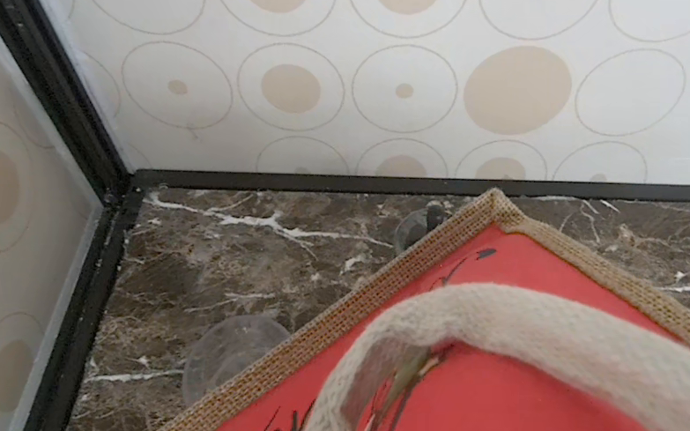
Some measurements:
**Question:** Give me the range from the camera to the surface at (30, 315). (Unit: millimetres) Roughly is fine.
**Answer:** 584 millimeters

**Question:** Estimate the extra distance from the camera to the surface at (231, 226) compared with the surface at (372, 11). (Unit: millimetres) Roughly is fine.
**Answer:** 100 millimeters

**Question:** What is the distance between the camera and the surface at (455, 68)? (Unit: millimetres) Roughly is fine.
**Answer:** 555 millimeters

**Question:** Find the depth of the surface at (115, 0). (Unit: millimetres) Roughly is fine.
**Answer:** 527 millimeters

